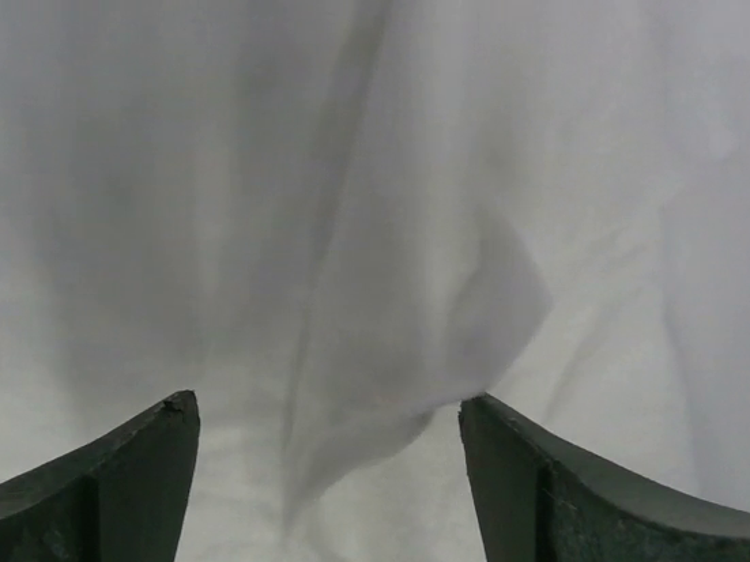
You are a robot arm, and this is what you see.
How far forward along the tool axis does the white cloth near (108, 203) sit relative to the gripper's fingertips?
about 3.9 cm

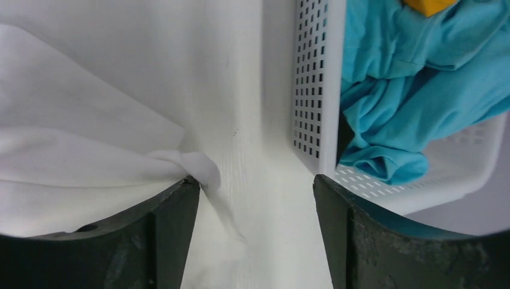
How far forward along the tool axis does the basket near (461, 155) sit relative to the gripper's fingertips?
about 12.0 cm

